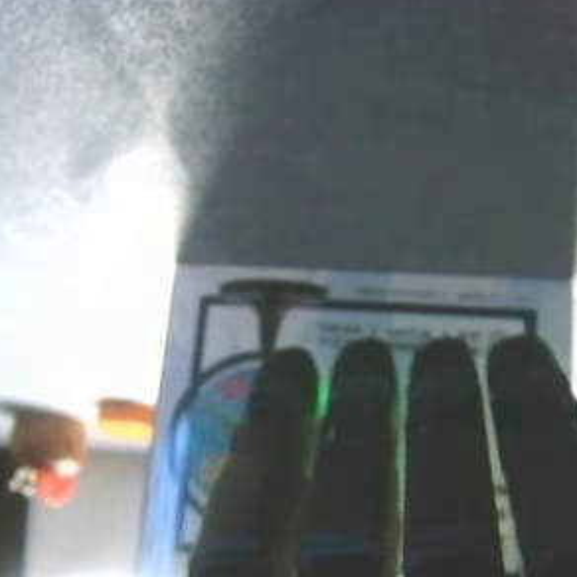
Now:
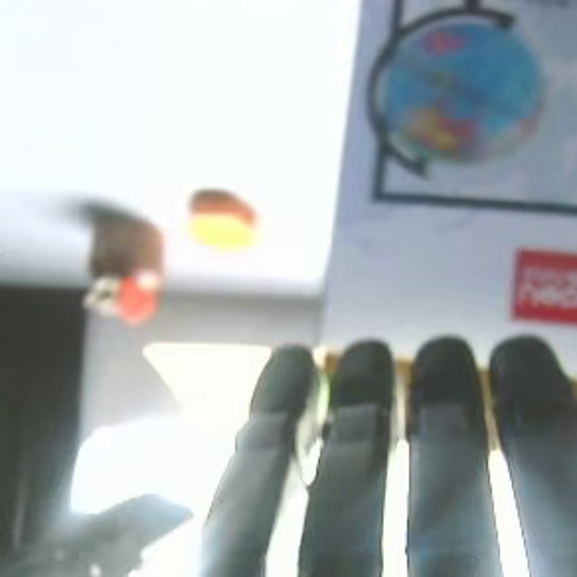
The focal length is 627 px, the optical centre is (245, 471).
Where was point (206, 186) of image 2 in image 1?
[110, 396]
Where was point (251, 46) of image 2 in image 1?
[106, 325]
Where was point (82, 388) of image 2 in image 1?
[25, 543]
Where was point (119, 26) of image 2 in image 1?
out of view
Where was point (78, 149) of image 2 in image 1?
out of view
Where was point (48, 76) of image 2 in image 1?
out of view
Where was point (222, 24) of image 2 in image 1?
[73, 313]
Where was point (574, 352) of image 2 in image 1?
out of view
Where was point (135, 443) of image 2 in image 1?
out of view
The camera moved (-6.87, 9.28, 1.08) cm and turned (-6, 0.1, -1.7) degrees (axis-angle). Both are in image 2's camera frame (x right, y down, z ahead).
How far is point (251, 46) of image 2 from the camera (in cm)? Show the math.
Same point in image 1: (106, 325)
Lens distortion: too large to triangulate
Depth by eye ≈ 28.3 cm
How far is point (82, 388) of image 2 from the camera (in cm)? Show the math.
Same point in image 1: (25, 543)
Lens distortion: small
Corrected for the turn = (25, 543) rotated by (6, -0.1, 1.7) degrees = (24, 471)
Parallax in y = 471 - 388 = 83 px
Pixels from centre = 471 - 471 = 0 px
Depth = (focal length · move down - pixels from centre · move ahead) / parallax = (627 · 9.28 - 0 · 1.08) / 83 = (5818.56 - 0) / 83 = 5818.56 / 83 = 70.1 cm
